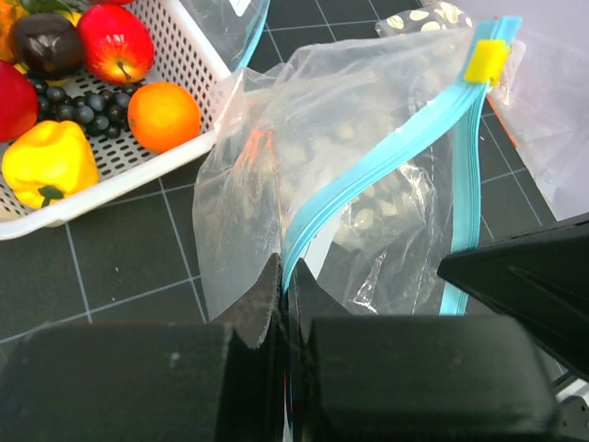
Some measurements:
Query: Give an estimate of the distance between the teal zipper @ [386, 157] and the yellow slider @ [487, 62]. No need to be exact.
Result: ~5 cm
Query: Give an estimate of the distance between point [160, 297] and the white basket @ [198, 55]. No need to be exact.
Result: ~26 cm
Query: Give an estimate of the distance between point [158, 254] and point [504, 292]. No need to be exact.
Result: ~34 cm
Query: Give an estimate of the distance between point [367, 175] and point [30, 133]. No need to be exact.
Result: ~36 cm
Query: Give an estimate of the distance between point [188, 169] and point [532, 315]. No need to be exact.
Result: ~38 cm
